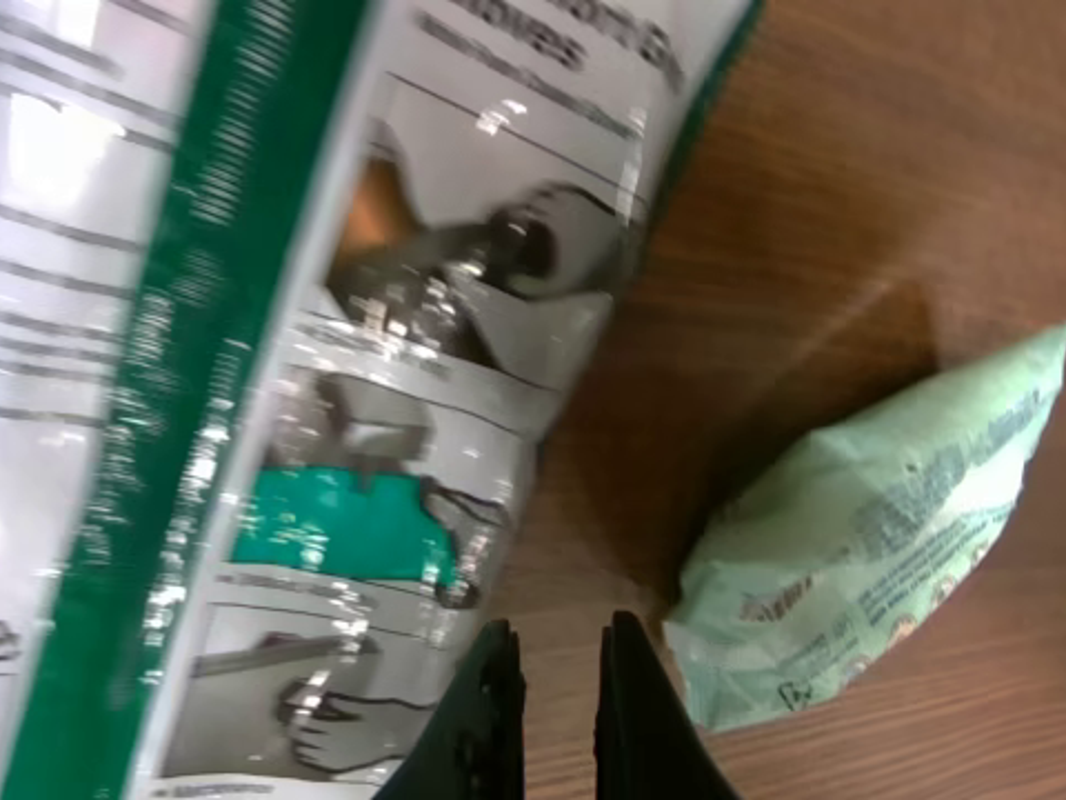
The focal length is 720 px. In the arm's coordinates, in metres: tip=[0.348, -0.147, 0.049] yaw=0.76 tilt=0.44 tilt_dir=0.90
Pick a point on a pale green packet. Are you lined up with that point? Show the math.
Pale green packet: at (851, 541)
Spot straight below the gripper: (452, 494)
Offset right in the picture ≈ 0.091 m
Offset up in the picture ≈ -0.027 m
Picture right, in the arm's axes = (cos(yaw), sin(yaw)) = (cos(0.76), sin(0.76)) = (0.725, 0.689)
Picture up, in the arm's axes = (-sin(yaw), cos(yaw)) = (-0.689, 0.725)
Move = offset right × picture right + offset up × picture up = 0.091 × (0.725, 0.689) + (-0.027) × (-0.689, 0.725) = (0.085, 0.043) m
Goal = tip + move = (0.348, -0.147) + (0.085, 0.043) = (0.433, -0.104) m
Length of the move = √(0.085² + 0.043²) = 0.095 m
Lined up (within 0.02 m)? 0.095 ≥ 0.02, so no
